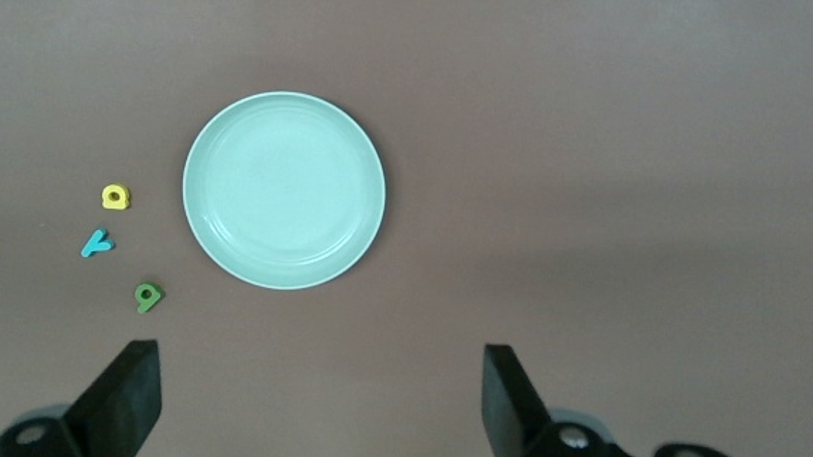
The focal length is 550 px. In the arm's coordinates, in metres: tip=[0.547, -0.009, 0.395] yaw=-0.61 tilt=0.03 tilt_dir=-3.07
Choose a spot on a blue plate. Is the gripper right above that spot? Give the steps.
Blue plate: at (284, 175)
Going straight down, the gripper lands at: (355, 165)
Gap right in the picture: about -0.072 m
Gap up in the picture: about -0.010 m
Picture right, in the arm's axes = (cos(yaw), sin(yaw)) = (cos(-0.61), sin(-0.61)) = (0.820, -0.573)
Picture up, in the arm's axes = (-sin(yaw), cos(yaw)) = (0.573, 0.820)
Move = gap right * picture right + gap up * picture up = -0.072 * (0.820, -0.573) + (-0.010) * (0.573, 0.820) = (-0.065, 0.033) m
Target = tip + move = (0.547, -0.009) + (-0.065, 0.033) = (0.482, 0.024) m
Distance to move = sqrt((-0.065)^2 + 0.033^2) = 0.073 m
Lined up (within 0.02 m)? 0.073 >= 0.02, so no
